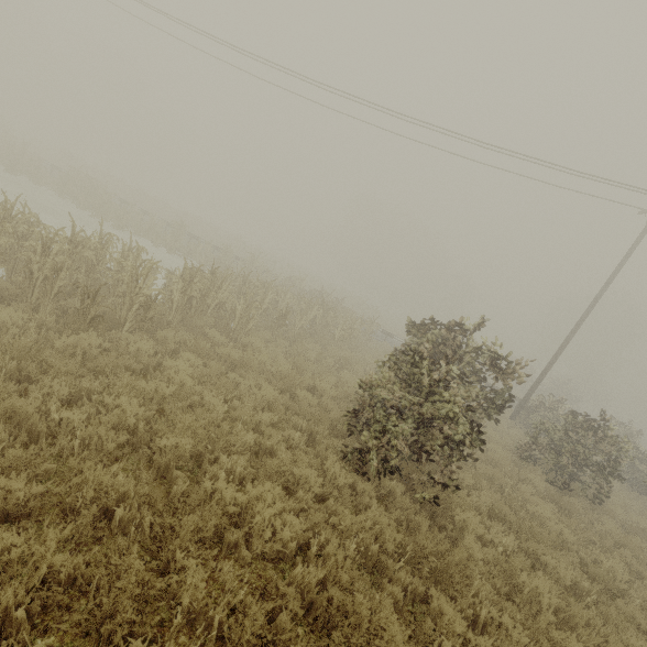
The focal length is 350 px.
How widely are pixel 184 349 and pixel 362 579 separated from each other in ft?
19.6

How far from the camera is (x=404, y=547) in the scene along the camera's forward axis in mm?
5210

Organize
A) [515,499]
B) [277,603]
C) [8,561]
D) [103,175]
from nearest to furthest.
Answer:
[8,561], [277,603], [515,499], [103,175]

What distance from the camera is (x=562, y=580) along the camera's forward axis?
244 inches

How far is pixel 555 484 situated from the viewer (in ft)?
38.5

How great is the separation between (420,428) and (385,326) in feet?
98.5

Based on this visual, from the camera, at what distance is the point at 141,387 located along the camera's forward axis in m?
5.41

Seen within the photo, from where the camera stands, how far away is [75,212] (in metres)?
22.3

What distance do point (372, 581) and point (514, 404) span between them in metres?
25.5

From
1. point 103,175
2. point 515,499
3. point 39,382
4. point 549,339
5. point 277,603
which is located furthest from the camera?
point 549,339

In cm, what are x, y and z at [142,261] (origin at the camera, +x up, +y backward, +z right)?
(153, -867, -449)

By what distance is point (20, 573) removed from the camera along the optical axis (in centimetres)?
288

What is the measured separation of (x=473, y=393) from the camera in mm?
8293

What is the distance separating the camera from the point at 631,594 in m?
7.18

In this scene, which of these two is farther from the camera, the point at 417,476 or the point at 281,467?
the point at 417,476

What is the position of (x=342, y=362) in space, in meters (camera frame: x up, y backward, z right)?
(-1.49, -13.20, 0.71)

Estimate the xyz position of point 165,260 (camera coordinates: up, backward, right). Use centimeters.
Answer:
(385, -2154, -972)

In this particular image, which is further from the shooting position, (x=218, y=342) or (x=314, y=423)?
(x=218, y=342)

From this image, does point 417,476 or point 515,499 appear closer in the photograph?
point 417,476

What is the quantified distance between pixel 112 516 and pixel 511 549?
245 inches
